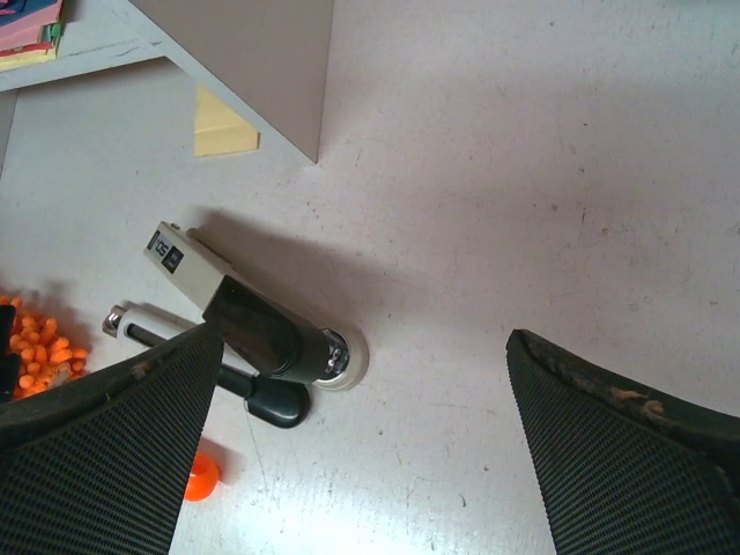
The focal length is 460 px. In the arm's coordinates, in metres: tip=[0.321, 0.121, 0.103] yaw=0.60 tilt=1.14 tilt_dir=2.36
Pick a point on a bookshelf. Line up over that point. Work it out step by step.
Bookshelf: at (250, 58)
Going straight down, the gripper lands at: (433, 355)
Offset right in the picture: about -0.066 m
Offset up in the picture: about 0.134 m
Picture right, in the arm's axes = (cos(yaw), sin(yaw)) = (cos(0.60), sin(0.60)) = (0.825, 0.565)
Picture up, in the arm's axes = (-sin(yaw), cos(yaw)) = (-0.565, 0.825)
Move = offset right * picture right + offset up * picture up = -0.066 * (0.825, 0.565) + 0.134 * (-0.565, 0.825) = (-0.130, 0.073) m
Target = tip + move = (0.321, 0.121) + (-0.130, 0.073) = (0.191, 0.194) m
Length of the move = sqrt((-0.130)^2 + 0.073^2) = 0.149 m
Already lined up (within 0.02 m)? 0.149 >= 0.02, so no
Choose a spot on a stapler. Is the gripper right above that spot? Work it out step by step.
Stapler: at (250, 319)
Going straight down, the gripper lands at: (433, 355)
Offset right in the picture: about -0.071 m
Offset up in the picture: about 0.013 m
Picture right, in the arm's axes = (cos(yaw), sin(yaw)) = (cos(0.60), sin(0.60)) = (0.825, 0.565)
Picture up, in the arm's axes = (-sin(yaw), cos(yaw)) = (-0.565, 0.825)
Move = offset right * picture right + offset up * picture up = -0.071 * (0.825, 0.565) + 0.013 * (-0.565, 0.825) = (-0.066, -0.029) m
Target = tip + move = (0.321, 0.121) + (-0.066, -0.029) = (0.255, 0.092) m
Length of the move = sqrt((-0.066)^2 + (-0.029)^2) = 0.072 m
Lined up (within 0.02 m)? 0.072 >= 0.02, so no
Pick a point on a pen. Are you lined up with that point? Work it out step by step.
Pen: at (140, 324)
Going straight down, the gripper lands at: (433, 355)
Offset right in the picture: about -0.191 m
Offset up in the picture: about 0.020 m
Picture right, in the arm's axes = (cos(yaw), sin(yaw)) = (cos(0.60), sin(0.60)) = (0.825, 0.565)
Picture up, in the arm's axes = (-sin(yaw), cos(yaw)) = (-0.565, 0.825)
Move = offset right * picture right + offset up * picture up = -0.191 * (0.825, 0.565) + 0.020 * (-0.565, 0.825) = (-0.169, -0.091) m
Target = tip + move = (0.321, 0.121) + (-0.169, -0.091) = (0.152, 0.030) m
Length of the move = sqrt((-0.169)^2 + (-0.091)^2) = 0.192 m
Lined up (within 0.02 m)? 0.192 >= 0.02, so no
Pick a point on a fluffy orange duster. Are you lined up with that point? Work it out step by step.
Fluffy orange duster: at (31, 338)
Going straight down, the gripper lands at: (433, 355)
Offset right in the picture: about -0.269 m
Offset up in the picture: about 0.011 m
Picture right, in the arm's axes = (cos(yaw), sin(yaw)) = (cos(0.60), sin(0.60)) = (0.825, 0.565)
Picture up, in the arm's axes = (-sin(yaw), cos(yaw)) = (-0.565, 0.825)
Move = offset right * picture right + offset up * picture up = -0.269 * (0.825, 0.565) + 0.011 * (-0.565, 0.825) = (-0.228, -0.143) m
Target = tip + move = (0.321, 0.121) + (-0.228, -0.143) = (0.093, -0.022) m
Length of the move = sqrt((-0.228)^2 + (-0.143)^2) = 0.269 m
Lined up (within 0.02 m)? 0.269 >= 0.02, so no
